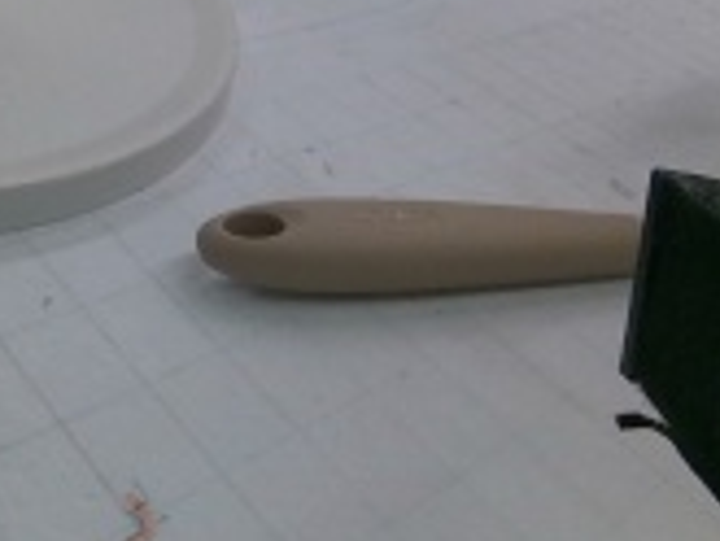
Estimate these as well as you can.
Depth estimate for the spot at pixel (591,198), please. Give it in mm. approx. 287 mm
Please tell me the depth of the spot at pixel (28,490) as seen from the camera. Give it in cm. approx. 15.8 cm
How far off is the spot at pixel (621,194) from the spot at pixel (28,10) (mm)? approx. 182 mm
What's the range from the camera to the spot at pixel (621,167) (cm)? approx. 30.8 cm
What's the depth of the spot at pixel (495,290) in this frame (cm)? approx. 24.1 cm
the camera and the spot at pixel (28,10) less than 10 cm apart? no
